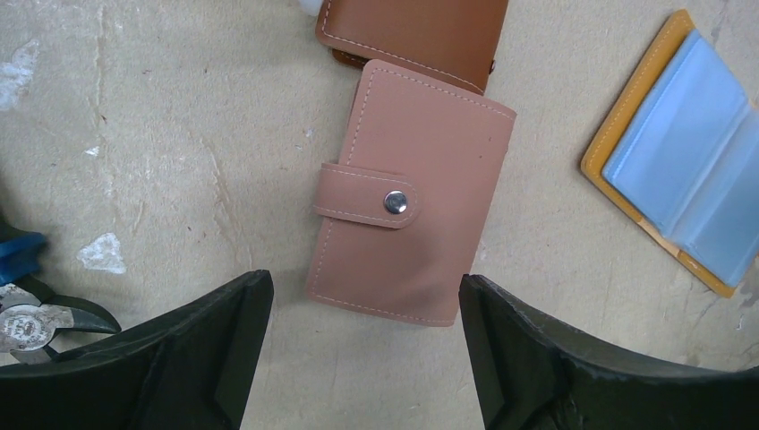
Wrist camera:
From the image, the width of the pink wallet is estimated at 79 millimeters.
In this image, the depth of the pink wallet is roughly 161 millimeters.
